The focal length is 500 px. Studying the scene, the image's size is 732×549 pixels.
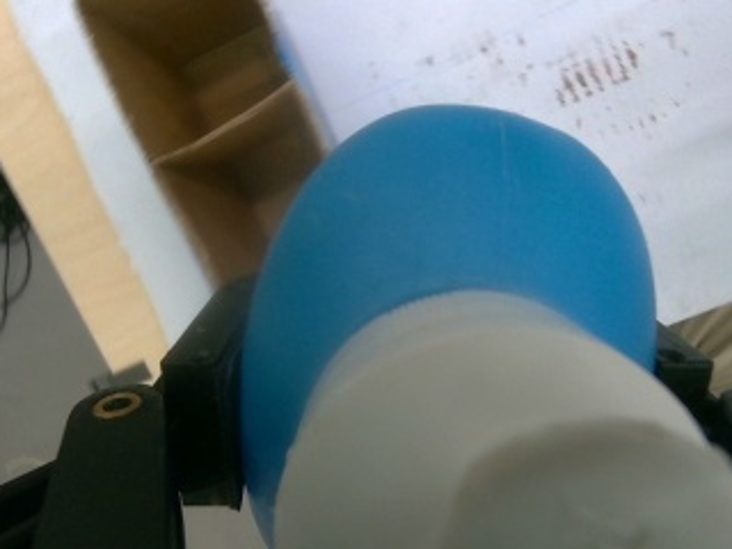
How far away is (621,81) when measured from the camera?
1.411ft

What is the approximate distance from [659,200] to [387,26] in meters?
0.289

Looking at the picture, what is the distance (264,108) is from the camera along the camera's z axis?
0.956ft

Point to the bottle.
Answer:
(460, 261)

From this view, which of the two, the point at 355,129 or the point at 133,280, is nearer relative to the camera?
the point at 355,129

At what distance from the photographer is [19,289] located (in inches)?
41.49

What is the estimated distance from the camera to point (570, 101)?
1.424 feet

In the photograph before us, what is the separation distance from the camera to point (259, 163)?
0.433m

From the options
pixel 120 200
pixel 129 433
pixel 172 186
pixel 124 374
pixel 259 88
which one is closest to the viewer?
pixel 129 433

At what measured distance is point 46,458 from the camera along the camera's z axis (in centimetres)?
113.4

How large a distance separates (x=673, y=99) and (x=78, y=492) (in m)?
0.512

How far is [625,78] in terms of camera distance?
43.0 centimetres

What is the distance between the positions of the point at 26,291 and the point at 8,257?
0.264ft

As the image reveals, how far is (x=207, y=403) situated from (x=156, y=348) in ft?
1.460

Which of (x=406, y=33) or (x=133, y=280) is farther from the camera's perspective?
(x=133, y=280)

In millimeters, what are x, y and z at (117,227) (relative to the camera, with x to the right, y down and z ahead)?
(-232, -44, 458)

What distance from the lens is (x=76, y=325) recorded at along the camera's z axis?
1068 millimetres

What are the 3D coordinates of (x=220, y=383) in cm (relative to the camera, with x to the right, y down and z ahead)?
(-2.5, 1.9, 8.6)
